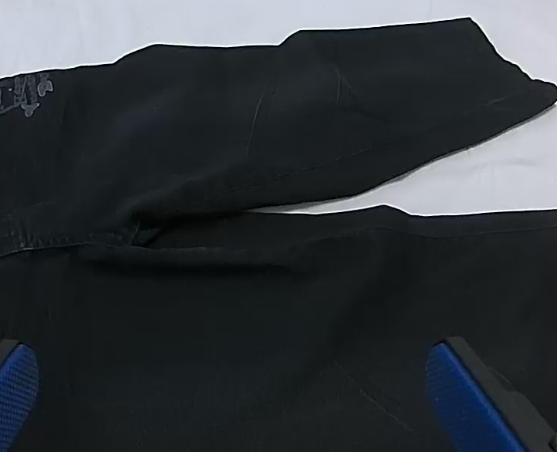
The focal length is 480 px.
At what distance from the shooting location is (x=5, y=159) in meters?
0.32

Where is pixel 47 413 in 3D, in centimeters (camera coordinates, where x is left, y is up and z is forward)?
(12.2, -10.4, 22.2)

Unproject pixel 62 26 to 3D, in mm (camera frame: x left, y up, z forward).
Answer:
(238, 222, 459)

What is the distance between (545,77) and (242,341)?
0.47 m

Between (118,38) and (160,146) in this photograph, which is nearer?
(160,146)

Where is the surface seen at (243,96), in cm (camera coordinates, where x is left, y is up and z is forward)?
(2.8, 10.5, 37.6)

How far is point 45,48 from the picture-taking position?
17.04 inches

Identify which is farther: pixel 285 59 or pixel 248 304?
pixel 285 59

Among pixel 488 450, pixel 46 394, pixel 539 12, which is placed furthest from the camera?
pixel 539 12

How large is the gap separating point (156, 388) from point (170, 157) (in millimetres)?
162

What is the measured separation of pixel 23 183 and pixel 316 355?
0.23 m

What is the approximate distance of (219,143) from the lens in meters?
0.34

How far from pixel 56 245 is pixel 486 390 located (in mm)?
263

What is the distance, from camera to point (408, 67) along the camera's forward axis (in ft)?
1.41

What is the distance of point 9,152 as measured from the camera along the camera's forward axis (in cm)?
32.0

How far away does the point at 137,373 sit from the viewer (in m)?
0.24

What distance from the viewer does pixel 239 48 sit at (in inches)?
16.74

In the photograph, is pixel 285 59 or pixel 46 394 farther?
pixel 285 59

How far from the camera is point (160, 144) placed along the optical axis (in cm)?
33.4

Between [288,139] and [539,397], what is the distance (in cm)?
25.5

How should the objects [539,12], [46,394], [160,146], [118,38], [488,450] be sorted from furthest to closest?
[539,12], [118,38], [160,146], [46,394], [488,450]

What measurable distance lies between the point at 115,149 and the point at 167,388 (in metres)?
0.18

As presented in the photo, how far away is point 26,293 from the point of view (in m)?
0.26
